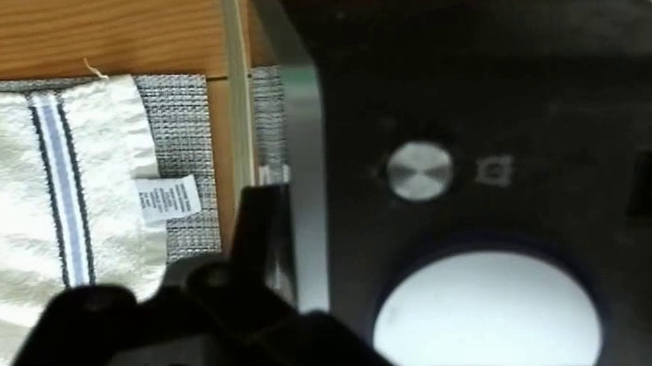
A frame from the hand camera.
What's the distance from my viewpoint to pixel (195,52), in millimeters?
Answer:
337 millimeters
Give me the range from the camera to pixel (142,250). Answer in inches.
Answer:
15.2 inches
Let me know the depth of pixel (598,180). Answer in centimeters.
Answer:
12.4 centimeters
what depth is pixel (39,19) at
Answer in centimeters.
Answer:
32.4 centimeters
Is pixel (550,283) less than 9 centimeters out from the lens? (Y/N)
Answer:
N
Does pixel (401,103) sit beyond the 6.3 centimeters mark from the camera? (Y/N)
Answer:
Y
